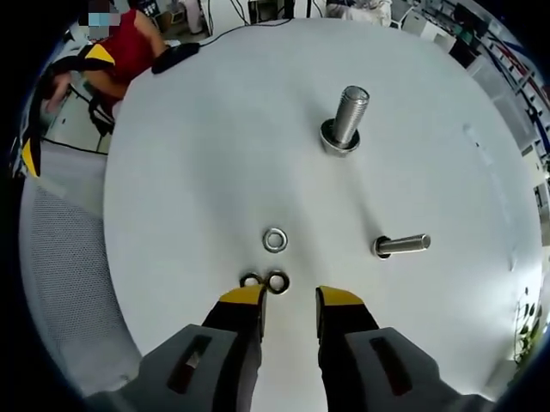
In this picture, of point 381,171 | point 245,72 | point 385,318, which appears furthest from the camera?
point 245,72

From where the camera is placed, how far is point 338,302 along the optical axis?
0.280 ft

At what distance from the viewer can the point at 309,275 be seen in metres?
0.135

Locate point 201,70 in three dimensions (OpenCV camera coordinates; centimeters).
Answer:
(-13.1, -22.7, 21.1)

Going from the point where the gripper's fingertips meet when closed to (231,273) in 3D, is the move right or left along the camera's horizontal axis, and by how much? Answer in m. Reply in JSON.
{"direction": "left", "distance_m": 0.045}

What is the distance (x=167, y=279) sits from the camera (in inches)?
5.43

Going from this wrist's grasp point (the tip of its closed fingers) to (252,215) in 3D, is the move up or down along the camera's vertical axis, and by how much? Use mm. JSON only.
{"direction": "up", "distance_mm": 57}

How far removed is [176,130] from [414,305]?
1.047ft

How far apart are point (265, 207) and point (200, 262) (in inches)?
2.89

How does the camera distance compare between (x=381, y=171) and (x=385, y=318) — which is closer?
(x=385, y=318)

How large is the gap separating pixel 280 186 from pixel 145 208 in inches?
5.76

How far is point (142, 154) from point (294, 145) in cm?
19.0

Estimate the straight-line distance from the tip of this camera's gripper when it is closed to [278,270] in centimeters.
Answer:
2.0

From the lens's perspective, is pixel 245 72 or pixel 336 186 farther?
pixel 245 72

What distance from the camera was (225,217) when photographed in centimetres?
14.9

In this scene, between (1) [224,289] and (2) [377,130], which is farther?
(2) [377,130]

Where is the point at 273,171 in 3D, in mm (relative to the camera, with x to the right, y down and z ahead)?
(-7, -34, 158)

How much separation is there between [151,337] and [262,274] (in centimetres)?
15.5

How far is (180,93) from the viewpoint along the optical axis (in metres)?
0.199

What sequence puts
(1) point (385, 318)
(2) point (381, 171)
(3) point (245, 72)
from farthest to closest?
1. (3) point (245, 72)
2. (2) point (381, 171)
3. (1) point (385, 318)

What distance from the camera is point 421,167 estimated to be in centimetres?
15.3

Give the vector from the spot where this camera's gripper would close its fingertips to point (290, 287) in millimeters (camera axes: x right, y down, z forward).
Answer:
(3, -1, 8)

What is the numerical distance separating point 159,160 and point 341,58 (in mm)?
301

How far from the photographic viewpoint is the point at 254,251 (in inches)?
5.58

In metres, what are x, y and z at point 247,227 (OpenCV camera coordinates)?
(-0.028, 0.014, 0.147)

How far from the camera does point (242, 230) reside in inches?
5.75

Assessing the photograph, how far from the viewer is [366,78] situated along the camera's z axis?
19.0 cm
